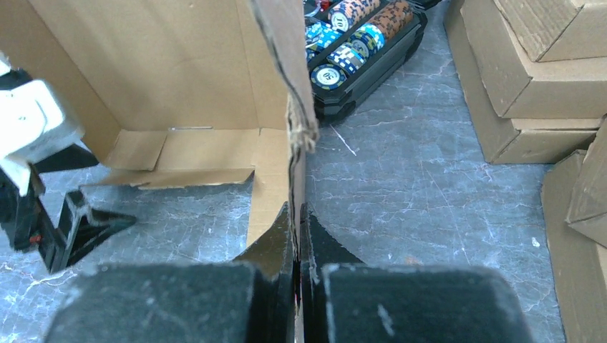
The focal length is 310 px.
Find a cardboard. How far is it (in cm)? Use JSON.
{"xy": [578, 256], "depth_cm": 26.4}
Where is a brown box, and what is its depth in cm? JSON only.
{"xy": [519, 141], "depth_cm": 30.4}
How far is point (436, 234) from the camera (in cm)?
31.5
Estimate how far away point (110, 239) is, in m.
0.340
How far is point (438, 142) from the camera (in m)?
0.369
